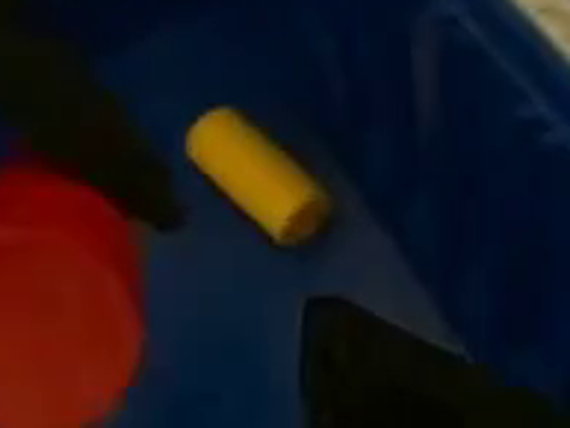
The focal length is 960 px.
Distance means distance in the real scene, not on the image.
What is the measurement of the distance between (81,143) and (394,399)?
0.255ft

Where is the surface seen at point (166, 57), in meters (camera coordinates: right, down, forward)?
(-0.057, -0.075, 0.459)

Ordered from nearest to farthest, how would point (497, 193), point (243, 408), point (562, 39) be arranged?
point (562, 39) < point (497, 193) < point (243, 408)

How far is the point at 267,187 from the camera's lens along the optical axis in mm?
403

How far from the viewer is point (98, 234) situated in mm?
146

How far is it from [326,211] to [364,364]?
31.2cm

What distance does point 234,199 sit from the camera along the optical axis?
1.377ft

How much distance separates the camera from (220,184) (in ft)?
1.387

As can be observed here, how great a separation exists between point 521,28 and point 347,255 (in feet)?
0.617

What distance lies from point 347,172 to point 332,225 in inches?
0.91

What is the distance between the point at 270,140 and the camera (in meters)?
0.424

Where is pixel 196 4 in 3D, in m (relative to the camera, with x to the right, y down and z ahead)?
(-0.043, -0.101, 0.463)

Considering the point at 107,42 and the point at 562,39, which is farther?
the point at 107,42

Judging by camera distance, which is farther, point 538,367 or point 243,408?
point 243,408

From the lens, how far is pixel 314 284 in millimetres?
406

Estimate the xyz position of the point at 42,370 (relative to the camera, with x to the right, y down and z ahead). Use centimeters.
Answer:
(-3.7, 2.4, 14.5)

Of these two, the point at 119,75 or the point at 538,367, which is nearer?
the point at 538,367

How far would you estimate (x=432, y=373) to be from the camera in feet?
0.299

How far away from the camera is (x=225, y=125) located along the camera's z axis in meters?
0.420

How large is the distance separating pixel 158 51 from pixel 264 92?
0.193 ft

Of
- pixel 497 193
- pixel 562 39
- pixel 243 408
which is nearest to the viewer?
pixel 562 39

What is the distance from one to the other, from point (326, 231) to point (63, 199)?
0.890 ft

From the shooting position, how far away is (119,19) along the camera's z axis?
0.451 m
